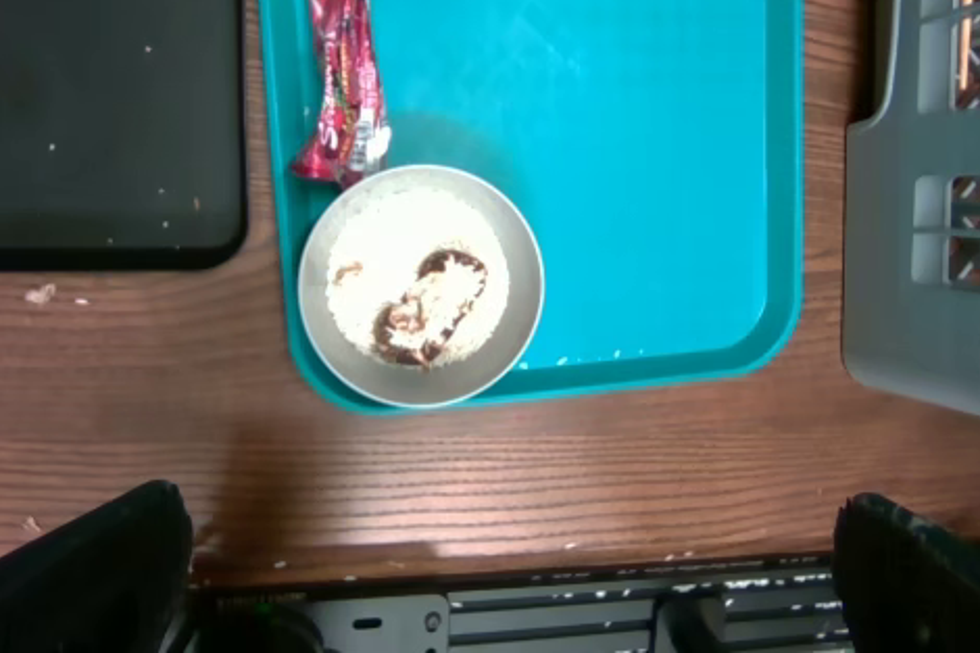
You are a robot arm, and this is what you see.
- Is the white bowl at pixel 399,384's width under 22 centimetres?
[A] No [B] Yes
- [B]
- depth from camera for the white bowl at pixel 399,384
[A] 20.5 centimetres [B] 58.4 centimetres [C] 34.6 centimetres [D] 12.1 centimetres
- [C]
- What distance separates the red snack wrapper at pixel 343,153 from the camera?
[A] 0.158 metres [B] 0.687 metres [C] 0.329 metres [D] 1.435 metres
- [C]
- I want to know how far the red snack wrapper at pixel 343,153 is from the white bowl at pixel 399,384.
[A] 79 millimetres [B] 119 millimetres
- [B]
